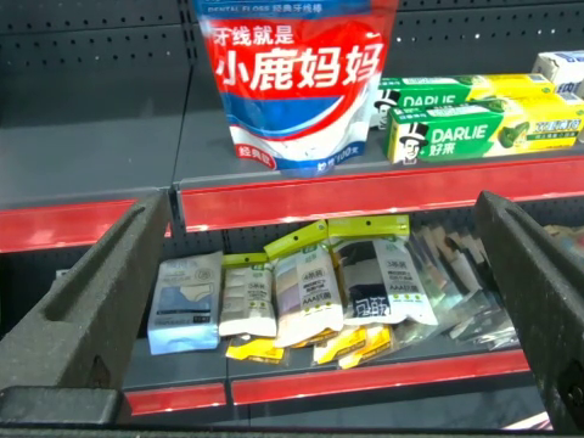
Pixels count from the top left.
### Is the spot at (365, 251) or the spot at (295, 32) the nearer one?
The spot at (295, 32)

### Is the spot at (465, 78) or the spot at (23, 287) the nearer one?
The spot at (465, 78)

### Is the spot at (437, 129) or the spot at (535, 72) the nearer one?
The spot at (437, 129)

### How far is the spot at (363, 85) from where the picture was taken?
13.2 inches

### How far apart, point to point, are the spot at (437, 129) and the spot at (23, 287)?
32.8 inches

